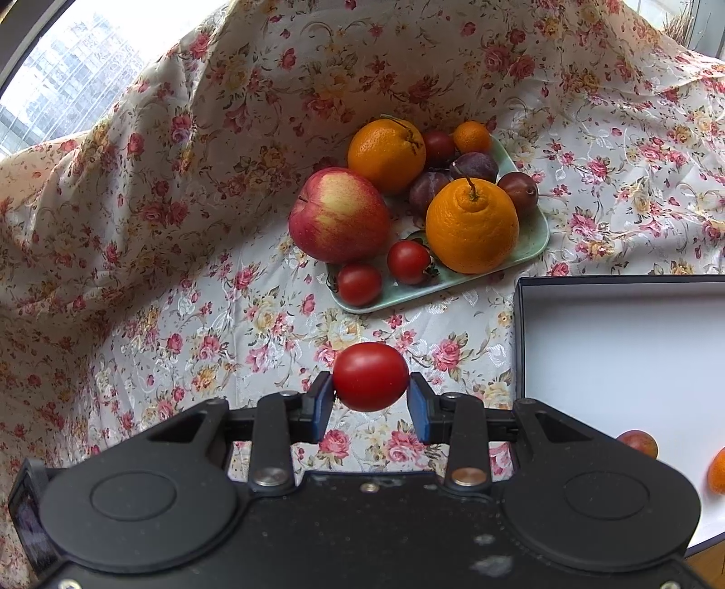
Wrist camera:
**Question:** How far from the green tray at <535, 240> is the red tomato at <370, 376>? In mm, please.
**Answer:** 196 mm

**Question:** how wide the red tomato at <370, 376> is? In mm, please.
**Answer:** 30 mm

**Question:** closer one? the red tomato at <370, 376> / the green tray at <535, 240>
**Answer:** the red tomato

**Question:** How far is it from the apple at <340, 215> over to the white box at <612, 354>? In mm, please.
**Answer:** 224 mm

